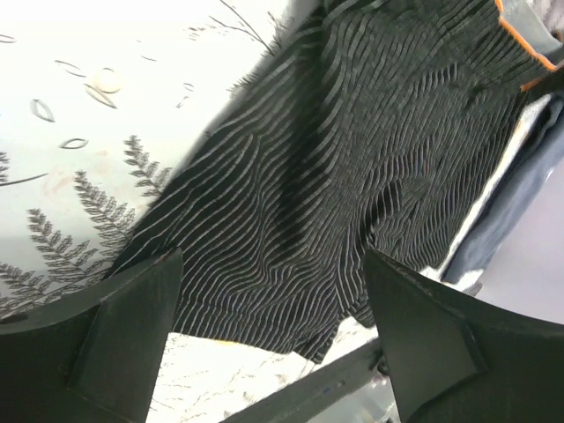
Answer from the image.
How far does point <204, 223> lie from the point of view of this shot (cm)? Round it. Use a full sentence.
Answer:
From where the picture was taken, point <204, 223> is about 15 centimeters away.
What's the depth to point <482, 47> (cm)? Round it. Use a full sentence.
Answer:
The picture puts point <482, 47> at a depth of 19 centimeters.
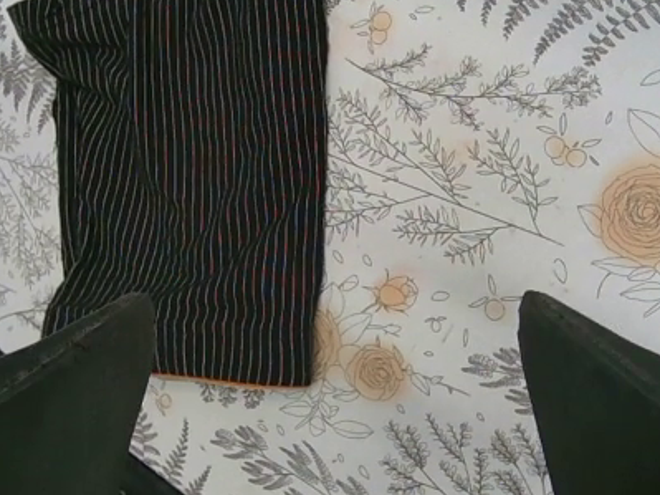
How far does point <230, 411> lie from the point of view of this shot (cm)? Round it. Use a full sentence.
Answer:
From where the picture was taken, point <230, 411> is about 35 centimeters away.
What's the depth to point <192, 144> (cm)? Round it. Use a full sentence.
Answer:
The picture puts point <192, 144> at a depth of 34 centimeters.
